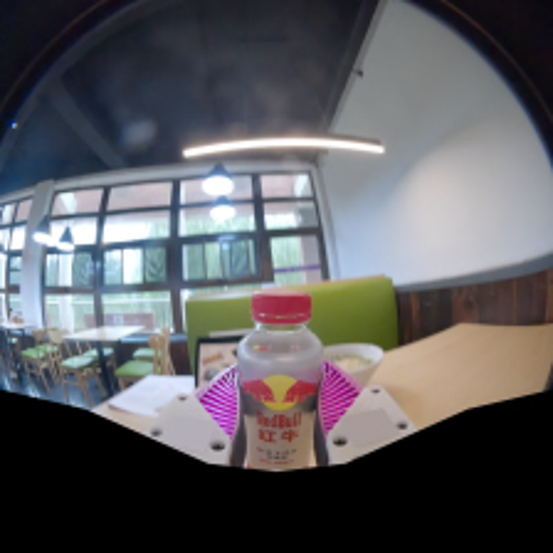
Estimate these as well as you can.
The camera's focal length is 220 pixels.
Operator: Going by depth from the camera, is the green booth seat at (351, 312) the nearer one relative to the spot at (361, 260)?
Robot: yes
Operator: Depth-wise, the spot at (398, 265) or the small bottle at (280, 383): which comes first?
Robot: the small bottle at (280, 383)
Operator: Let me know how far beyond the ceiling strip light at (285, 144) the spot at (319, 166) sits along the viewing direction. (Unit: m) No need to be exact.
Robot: 2.0 metres
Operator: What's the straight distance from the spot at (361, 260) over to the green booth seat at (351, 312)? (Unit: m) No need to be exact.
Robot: 1.2 metres
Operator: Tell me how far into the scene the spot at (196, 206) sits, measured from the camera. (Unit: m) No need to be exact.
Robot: 3.0 metres
